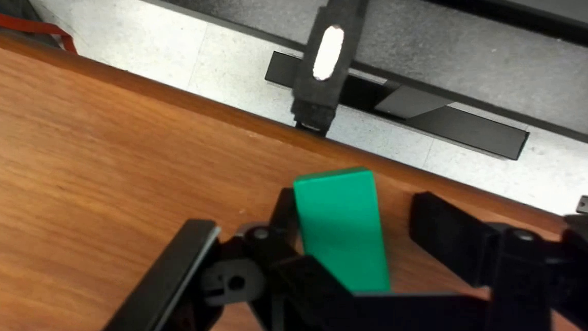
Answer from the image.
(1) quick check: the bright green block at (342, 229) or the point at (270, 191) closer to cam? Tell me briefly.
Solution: The bright green block at (342, 229) is closest.
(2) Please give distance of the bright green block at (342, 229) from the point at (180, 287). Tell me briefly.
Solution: approx 6.2 centimetres
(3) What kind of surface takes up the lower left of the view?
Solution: It is a brown surface with a visible wood grain.
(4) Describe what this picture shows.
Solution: A black gripper is positioned around a green block on a wooden surface, with a pale floor and dark metal parts beyond the edge.
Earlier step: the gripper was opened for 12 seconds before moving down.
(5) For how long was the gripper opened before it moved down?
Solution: 12 seconds
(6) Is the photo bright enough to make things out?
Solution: Yes, the scene is lit well enough to see the main things clearly.
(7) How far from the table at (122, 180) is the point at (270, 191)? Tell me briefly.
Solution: approx 7.0 centimetres
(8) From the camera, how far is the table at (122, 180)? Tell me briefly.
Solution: It's roughly 17.7 centimetres from the lens.
